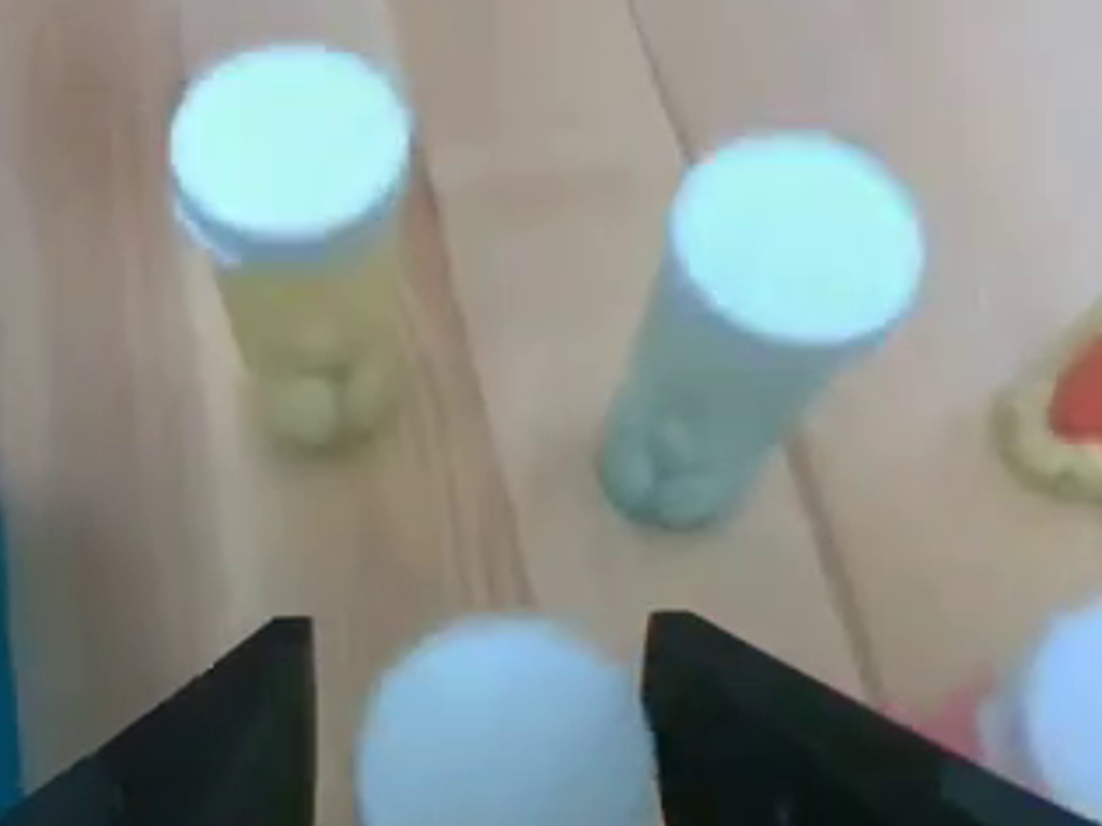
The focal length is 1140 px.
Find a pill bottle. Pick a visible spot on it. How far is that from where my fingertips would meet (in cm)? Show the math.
Where the fingertips would meet: at (494, 667), depth ~ 11.0 cm
Pill bottle: at (795, 246), depth ~ 12.0 cm
Ahead = object depth - fingertip depth = 12.0 - 11.0 = 1.0 cm
Right of the fingertips ~ 3.3 cm
Down from the fingertips ~ -4.3 cm
Straight-line distance = sqrt(ahead**2 + right**2 + down**2) = sqrt(1.0**2 + 3.3**2 + (-4.3)**2) = 5.5 cm
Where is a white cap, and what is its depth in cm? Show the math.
Location: (292, 124)
Edges: (173, 154), (407, 154)
Size in pixels = 407 - 173 = 234 px
Physical size ~ 2.6 cm
Depth = focal length * physical size / size in pixels = 1140 * 2.6 / 234 = 12.7 cm
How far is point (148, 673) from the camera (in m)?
0.166
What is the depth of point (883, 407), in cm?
17.9
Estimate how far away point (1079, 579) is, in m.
0.168
